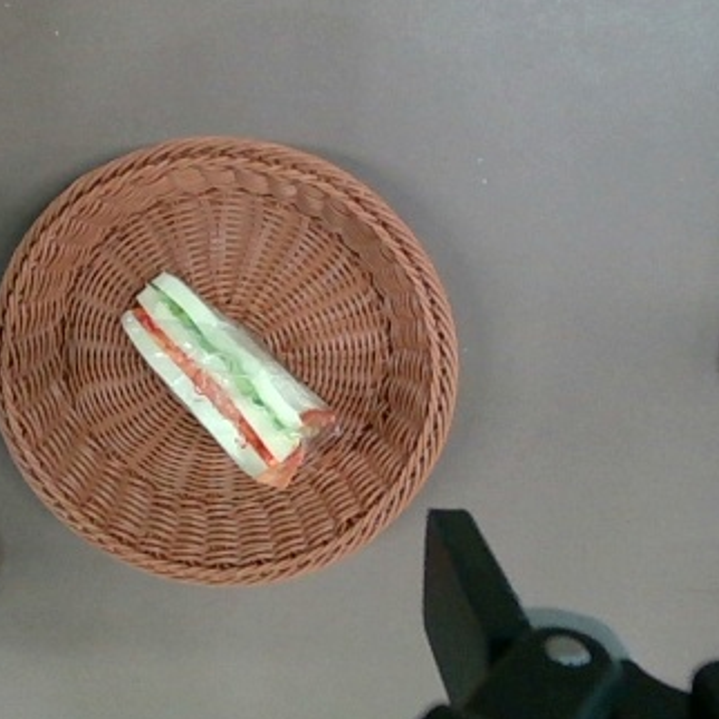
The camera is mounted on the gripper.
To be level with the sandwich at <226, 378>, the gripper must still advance 325 mm.
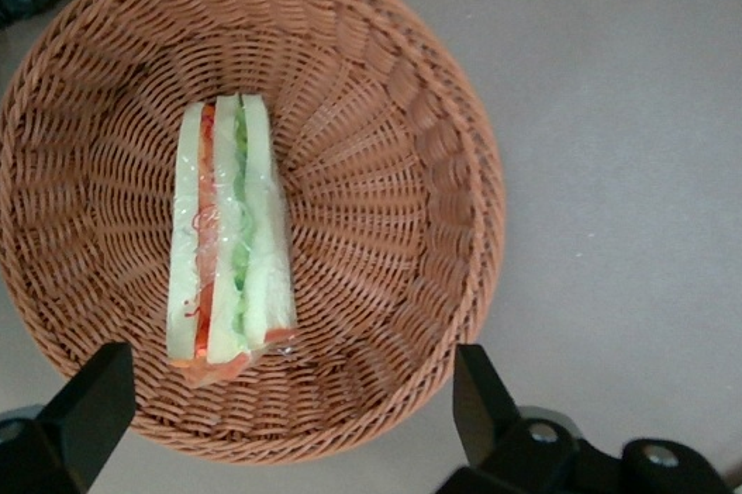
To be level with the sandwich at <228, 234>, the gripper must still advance 99 mm.
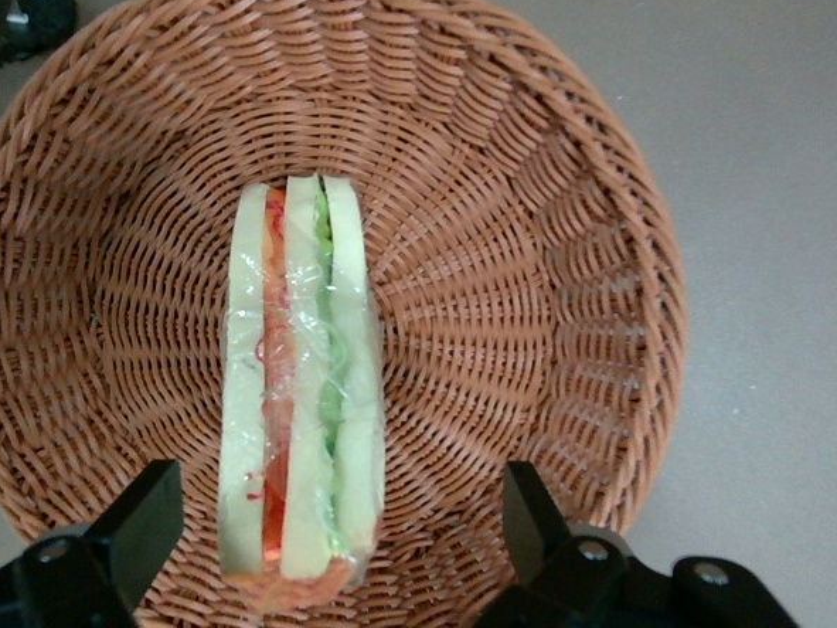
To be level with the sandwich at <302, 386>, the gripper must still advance 11 mm.
